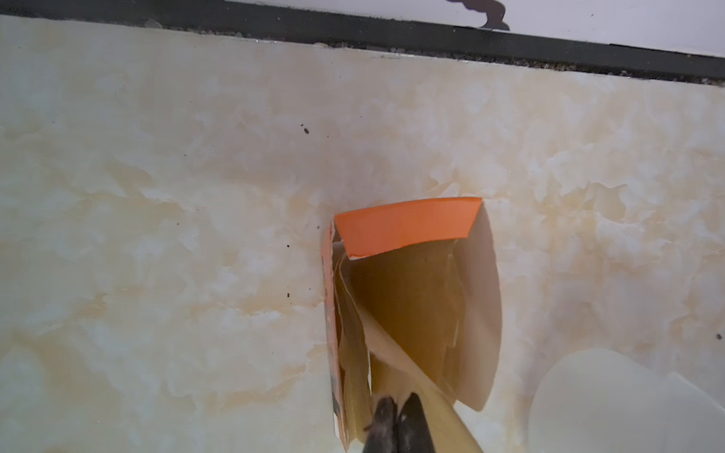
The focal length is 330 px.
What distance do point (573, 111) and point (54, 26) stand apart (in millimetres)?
357

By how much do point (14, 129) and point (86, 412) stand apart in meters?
0.156

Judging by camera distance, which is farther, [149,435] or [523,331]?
[523,331]

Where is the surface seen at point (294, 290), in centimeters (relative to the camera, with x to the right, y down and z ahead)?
(-4.1, 3.8, 21.2)

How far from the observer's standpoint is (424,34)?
262 millimetres

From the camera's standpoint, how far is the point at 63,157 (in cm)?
21.1

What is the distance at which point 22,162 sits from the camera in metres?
0.209

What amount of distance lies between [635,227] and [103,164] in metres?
0.372

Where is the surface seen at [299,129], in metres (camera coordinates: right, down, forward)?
(-0.041, -0.061, 0.226)

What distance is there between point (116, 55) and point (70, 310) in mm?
145

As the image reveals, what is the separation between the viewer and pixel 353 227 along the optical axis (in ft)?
0.343

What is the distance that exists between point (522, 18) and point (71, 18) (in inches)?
12.56

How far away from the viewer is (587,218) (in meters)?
0.237

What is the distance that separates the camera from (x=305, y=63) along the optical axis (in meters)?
0.232

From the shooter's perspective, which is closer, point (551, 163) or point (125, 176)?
point (125, 176)

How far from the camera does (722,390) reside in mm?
228

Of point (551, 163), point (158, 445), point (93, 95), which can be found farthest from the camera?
point (551, 163)

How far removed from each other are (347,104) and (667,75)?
30.8 cm

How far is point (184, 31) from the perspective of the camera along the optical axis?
227 millimetres

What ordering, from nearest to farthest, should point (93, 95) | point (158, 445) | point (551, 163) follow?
1. point (158, 445)
2. point (93, 95)
3. point (551, 163)

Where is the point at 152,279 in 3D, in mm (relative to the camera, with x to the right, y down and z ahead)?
(-122, 29, 206)

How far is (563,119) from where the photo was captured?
0.807ft

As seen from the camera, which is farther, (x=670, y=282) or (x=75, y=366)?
(x=670, y=282)
